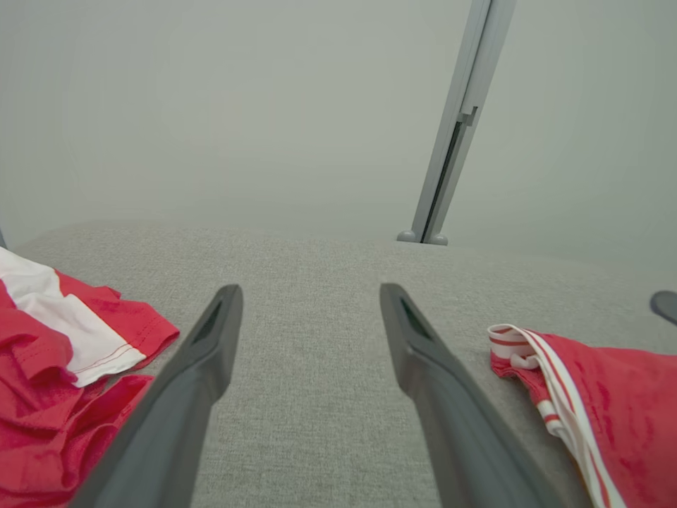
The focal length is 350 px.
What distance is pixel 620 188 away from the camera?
74.4cm

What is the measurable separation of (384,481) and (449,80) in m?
0.655

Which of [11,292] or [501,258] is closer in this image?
[11,292]

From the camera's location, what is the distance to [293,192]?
0.727m

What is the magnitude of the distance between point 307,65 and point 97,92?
389 mm

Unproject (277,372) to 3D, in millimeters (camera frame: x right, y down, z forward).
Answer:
(-40, 78, 223)

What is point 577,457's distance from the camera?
0.608 ft

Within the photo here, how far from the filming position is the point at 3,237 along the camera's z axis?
74.9 cm

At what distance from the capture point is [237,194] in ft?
2.372

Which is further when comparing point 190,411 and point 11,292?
point 11,292

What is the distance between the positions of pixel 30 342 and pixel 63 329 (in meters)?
0.034

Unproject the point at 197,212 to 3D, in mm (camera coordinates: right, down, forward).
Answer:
(-307, -92, 739)

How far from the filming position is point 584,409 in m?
0.198

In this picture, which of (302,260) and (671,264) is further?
(671,264)

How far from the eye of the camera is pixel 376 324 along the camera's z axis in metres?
0.277

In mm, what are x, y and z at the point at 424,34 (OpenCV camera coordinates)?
(146, -371, 602)

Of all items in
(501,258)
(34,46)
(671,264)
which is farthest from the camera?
(671,264)

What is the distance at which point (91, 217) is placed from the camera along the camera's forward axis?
2.414ft

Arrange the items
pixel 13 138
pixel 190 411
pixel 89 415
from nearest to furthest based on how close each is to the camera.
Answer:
1. pixel 190 411
2. pixel 89 415
3. pixel 13 138

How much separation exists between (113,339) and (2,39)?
711mm

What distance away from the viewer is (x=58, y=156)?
666mm

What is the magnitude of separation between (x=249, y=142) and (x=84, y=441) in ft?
2.017

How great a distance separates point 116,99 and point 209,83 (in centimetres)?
17.9
